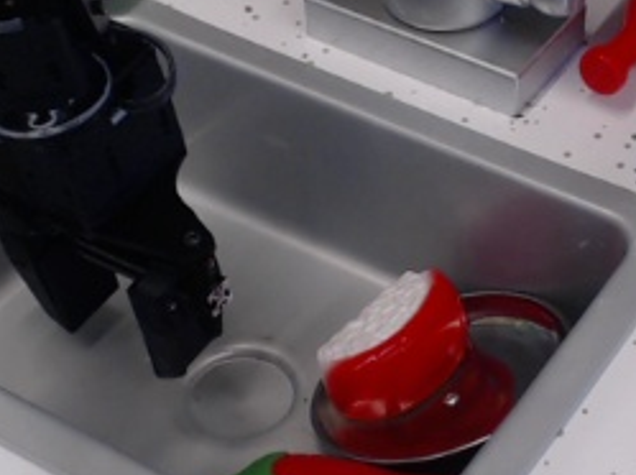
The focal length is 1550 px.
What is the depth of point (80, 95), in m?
0.463
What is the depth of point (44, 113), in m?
0.464
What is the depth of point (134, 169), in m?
0.499
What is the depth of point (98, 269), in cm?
56.1
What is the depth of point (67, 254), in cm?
54.4
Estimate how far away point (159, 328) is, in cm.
50.6
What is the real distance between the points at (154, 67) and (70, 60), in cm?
4.1
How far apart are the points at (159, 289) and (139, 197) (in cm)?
3.2
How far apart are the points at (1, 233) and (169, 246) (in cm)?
7.7
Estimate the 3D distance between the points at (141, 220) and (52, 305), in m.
0.074
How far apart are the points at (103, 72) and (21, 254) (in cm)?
8.6
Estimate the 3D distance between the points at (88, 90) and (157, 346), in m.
0.095
